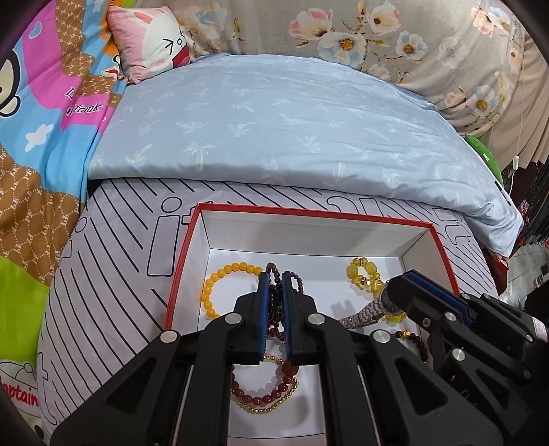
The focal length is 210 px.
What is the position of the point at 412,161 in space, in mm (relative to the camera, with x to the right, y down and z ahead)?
(257, -114, 321)

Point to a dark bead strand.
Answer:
[278,309]

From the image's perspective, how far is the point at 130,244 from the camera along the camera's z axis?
0.192 m

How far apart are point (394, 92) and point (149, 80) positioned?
1006 mm

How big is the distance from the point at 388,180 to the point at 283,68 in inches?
24.10

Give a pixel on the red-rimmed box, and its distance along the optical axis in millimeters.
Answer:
(308, 214), 167 millimeters

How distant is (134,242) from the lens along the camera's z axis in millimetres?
195

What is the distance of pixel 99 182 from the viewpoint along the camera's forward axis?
0.242 m

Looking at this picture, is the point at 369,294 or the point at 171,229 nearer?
the point at 369,294

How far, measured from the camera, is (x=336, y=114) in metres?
0.387

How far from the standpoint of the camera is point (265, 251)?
205 mm

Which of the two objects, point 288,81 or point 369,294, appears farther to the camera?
point 288,81

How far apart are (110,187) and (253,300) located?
0.286 metres

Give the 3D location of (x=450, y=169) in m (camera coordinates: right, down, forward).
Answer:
(0.412, -0.125, 0.355)

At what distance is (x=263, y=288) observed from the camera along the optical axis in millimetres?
103

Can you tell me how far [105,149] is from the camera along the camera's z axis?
237 mm

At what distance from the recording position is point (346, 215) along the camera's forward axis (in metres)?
0.170

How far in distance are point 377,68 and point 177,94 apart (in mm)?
910

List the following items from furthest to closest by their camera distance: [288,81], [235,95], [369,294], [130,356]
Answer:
[288,81] > [235,95] > [369,294] > [130,356]
